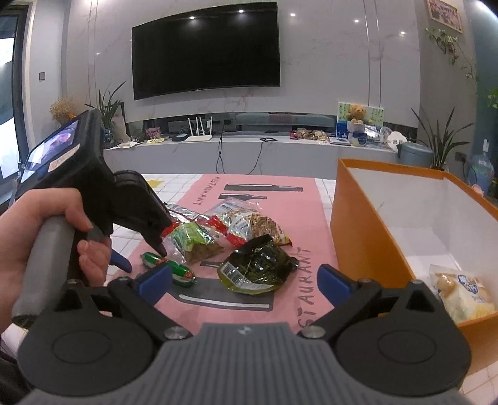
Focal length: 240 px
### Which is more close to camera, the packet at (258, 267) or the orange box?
packet

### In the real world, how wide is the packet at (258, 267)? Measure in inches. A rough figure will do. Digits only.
3

